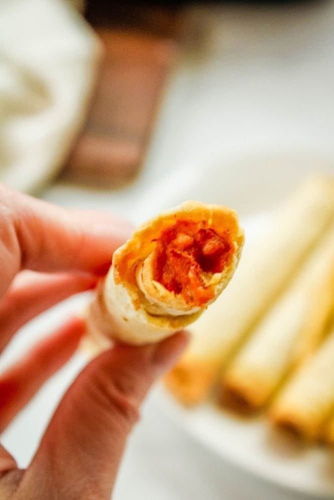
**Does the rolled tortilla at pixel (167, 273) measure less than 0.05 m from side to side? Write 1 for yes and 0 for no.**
1

